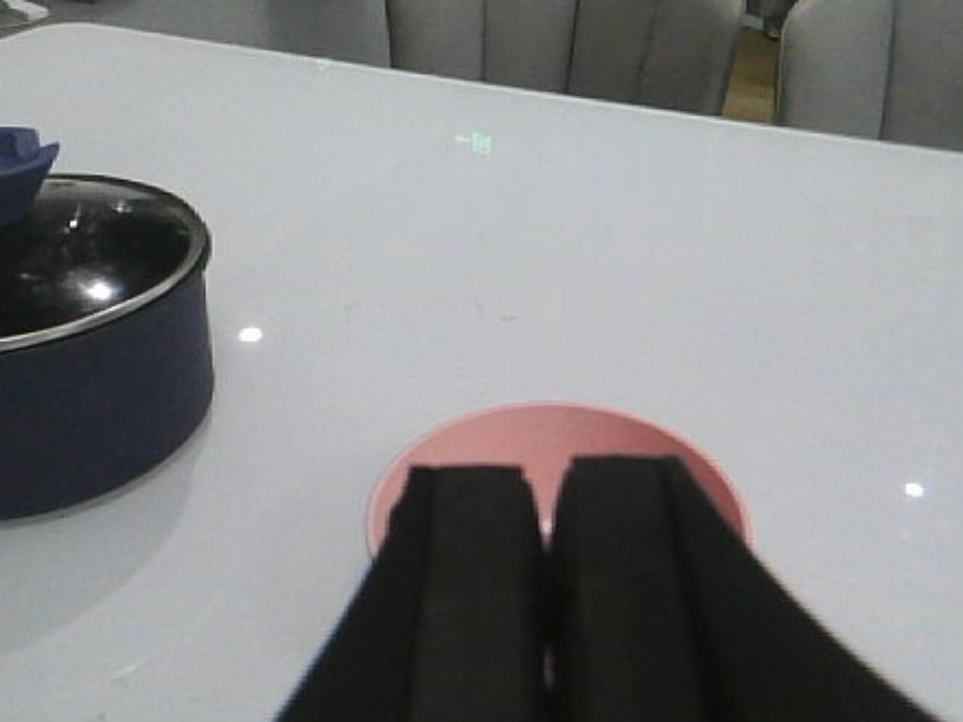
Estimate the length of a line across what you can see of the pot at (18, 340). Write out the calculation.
Physical span ~ 16.8 cm
Edge pixels: (19, 130), (19, 517)
Span in the image = 517 - 130 = 387 px
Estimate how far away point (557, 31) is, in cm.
138.2
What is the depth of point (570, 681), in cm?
8.2
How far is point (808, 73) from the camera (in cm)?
117.2
